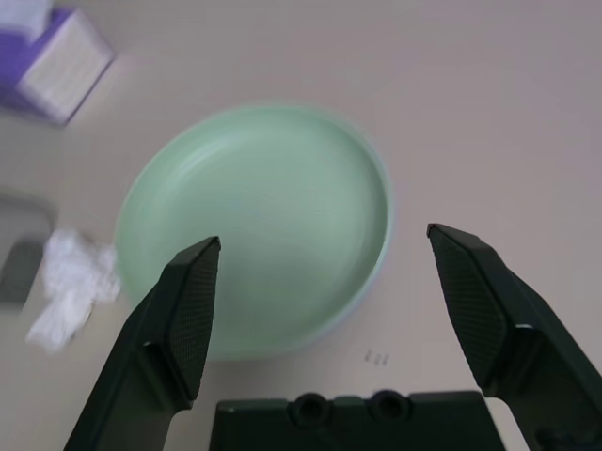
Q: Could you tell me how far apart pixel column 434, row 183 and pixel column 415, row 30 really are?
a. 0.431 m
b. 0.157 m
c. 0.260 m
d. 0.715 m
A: b
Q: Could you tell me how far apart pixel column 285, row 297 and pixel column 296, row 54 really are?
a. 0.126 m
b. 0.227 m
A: b
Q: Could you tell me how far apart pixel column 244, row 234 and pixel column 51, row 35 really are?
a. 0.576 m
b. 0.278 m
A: b
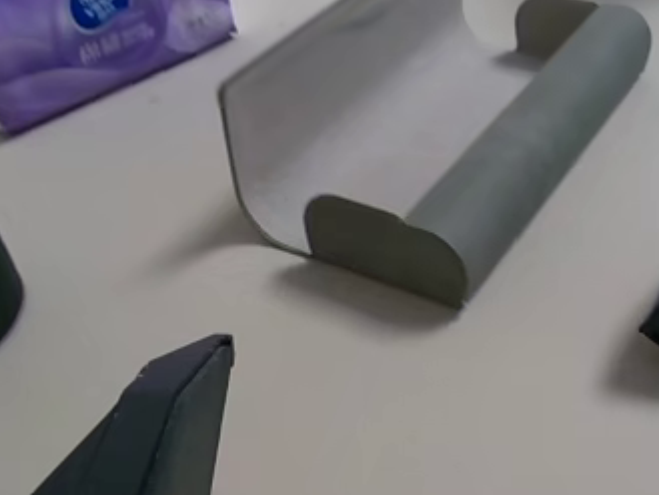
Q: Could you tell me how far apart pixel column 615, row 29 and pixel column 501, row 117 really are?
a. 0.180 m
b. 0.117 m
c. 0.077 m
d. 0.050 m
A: c
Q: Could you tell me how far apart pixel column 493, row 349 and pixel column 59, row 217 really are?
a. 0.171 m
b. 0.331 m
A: a
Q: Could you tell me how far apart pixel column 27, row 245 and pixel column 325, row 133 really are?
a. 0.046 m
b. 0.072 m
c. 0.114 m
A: c
